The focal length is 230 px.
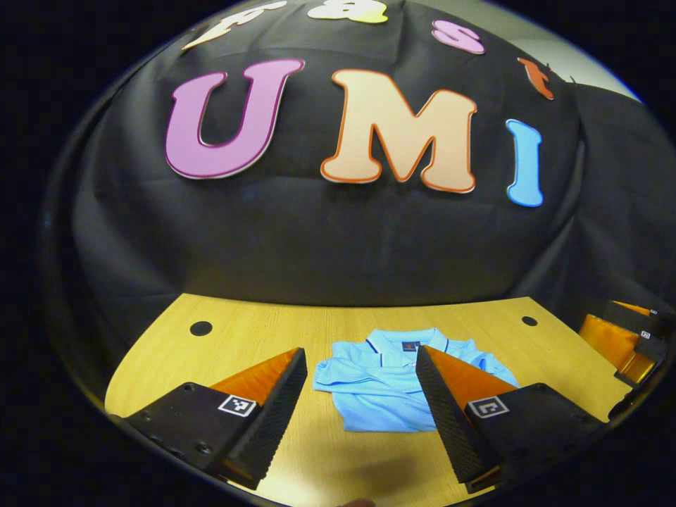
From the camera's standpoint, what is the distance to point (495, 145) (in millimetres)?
371

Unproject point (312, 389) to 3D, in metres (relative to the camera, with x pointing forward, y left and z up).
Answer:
(0.288, 0.047, -0.237)

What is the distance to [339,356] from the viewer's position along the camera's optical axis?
35.1cm

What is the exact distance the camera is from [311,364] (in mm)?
344

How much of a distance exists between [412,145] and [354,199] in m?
0.171

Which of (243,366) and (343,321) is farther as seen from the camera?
(343,321)

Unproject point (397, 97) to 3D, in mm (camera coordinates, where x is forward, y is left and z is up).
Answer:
(335, -104, 355)

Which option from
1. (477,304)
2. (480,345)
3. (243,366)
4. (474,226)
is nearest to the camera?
(243,366)

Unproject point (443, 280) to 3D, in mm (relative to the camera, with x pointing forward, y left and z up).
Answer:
(488, -248, -73)

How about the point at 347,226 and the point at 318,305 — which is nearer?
the point at 347,226

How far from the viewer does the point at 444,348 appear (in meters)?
0.356

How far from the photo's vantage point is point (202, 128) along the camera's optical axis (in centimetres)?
32.5

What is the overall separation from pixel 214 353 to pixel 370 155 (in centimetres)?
50.8

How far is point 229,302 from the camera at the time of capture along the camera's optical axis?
1.655 ft

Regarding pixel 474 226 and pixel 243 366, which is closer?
pixel 243 366

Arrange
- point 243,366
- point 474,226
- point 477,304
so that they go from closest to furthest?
point 243,366, point 474,226, point 477,304

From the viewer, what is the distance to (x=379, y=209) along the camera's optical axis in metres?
0.420

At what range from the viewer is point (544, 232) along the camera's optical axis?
0.461 meters

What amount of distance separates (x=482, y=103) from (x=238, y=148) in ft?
1.821

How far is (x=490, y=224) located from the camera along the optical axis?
43.7 cm

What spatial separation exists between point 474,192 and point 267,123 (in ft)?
1.484

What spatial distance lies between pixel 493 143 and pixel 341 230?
1.401 ft

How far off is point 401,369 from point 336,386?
11.6cm
